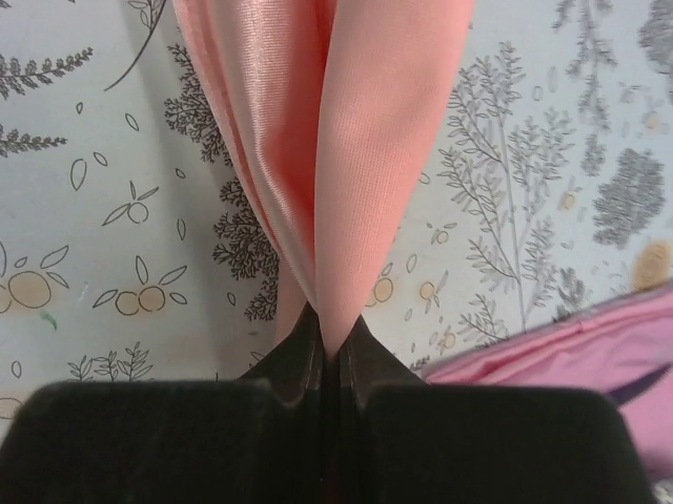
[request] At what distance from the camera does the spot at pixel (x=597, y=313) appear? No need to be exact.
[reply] 25 centimeters
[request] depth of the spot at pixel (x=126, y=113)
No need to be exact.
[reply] 13 centimeters
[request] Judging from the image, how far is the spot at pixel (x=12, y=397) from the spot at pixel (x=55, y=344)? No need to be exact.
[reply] 2 centimeters
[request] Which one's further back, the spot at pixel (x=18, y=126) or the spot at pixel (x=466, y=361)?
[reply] the spot at pixel (x=466, y=361)
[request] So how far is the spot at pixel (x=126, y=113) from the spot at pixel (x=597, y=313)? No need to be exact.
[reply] 27 centimeters
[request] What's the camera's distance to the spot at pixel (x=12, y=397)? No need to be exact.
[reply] 14 centimeters
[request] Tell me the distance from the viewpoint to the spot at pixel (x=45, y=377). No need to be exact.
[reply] 14 centimeters
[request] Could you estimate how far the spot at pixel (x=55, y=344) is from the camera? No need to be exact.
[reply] 14 centimeters
